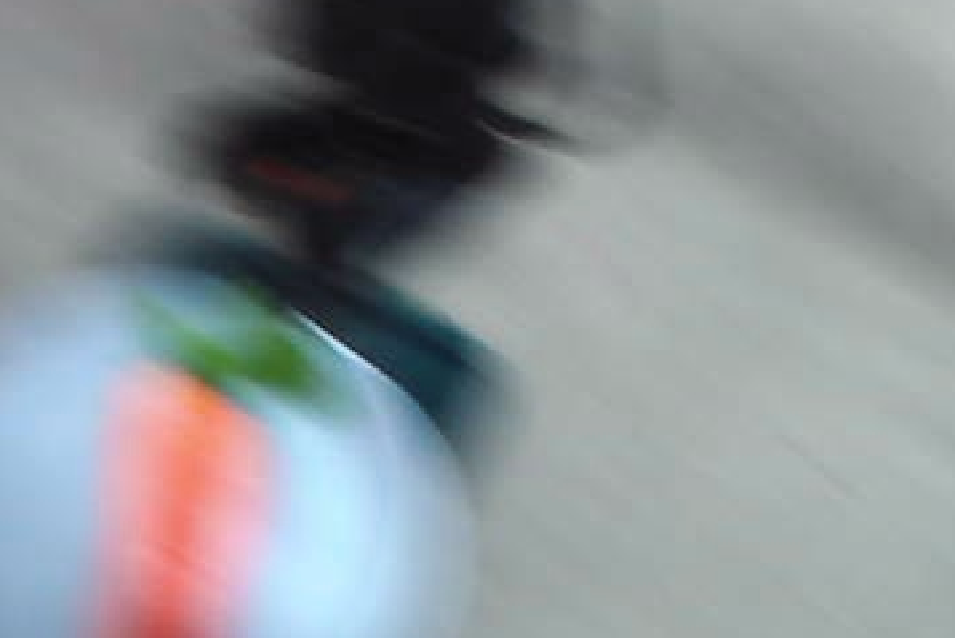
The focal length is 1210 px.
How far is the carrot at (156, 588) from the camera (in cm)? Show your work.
Real span ≈ 5.2 cm
Edge pixels: (96, 583), (240, 595)
Span in pixels = √((240 − 96)² + (595 − 583)²) = 144 px
Distance from the camera = focal length × real span ÷ span in pixels = 1210 × 5.2 ÷ 144 = 43.7 cm
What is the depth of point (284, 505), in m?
0.459
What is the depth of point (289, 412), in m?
0.479
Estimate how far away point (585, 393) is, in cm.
49.3
